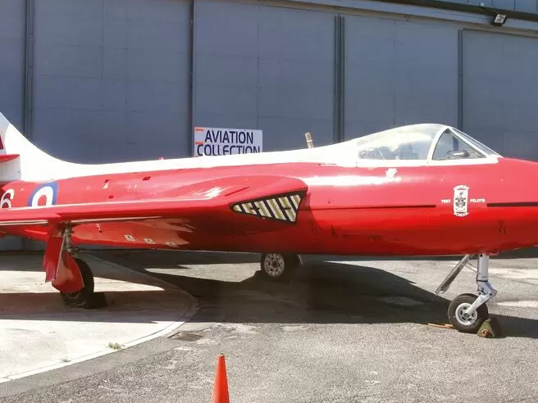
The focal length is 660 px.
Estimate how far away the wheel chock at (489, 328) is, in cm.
780.9
